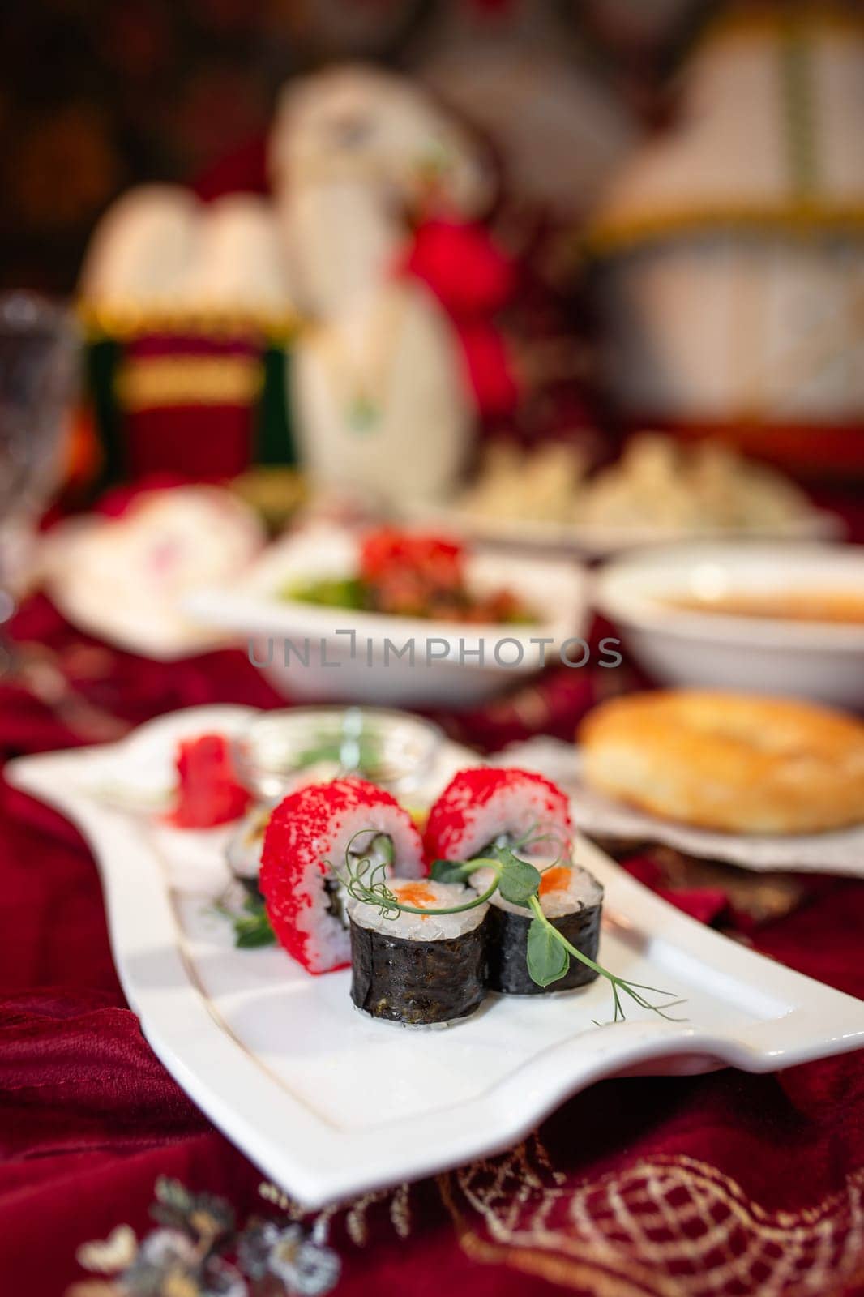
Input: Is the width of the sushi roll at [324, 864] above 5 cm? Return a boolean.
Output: False
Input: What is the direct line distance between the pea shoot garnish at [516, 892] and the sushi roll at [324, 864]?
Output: Approx. 4.8 cm.
